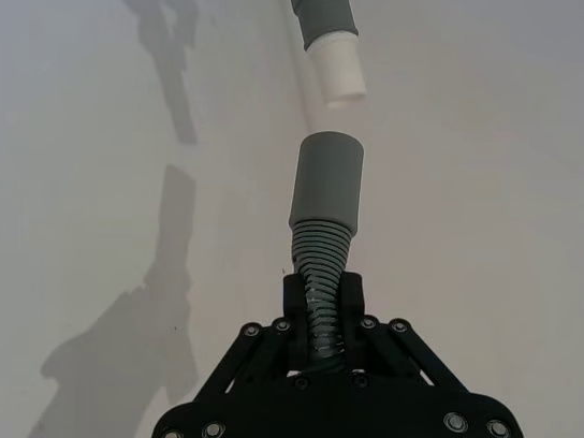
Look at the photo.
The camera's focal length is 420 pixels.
What's the z-distance of the spot at 126,169 from the camera? A rough figure will do. Say it as you would aloud.
Answer: Twenty-seven centimetres.
Depth reading at the spot at 70,131? A rough figure will do. Say it as you would aloud.
Answer: Twenty-five centimetres.
Which is at a greater distance from the camera, the spot at 433,260 or the spot at 11,394?
Answer: The spot at 433,260.
Which one's nearer, the spot at 453,95 or the spot at 9,371?
Answer: The spot at 9,371.
Estimate depth: the spot at 23,76. A rough figure will do. Say it as you would aloud.
Answer: Twenty-five centimetres.
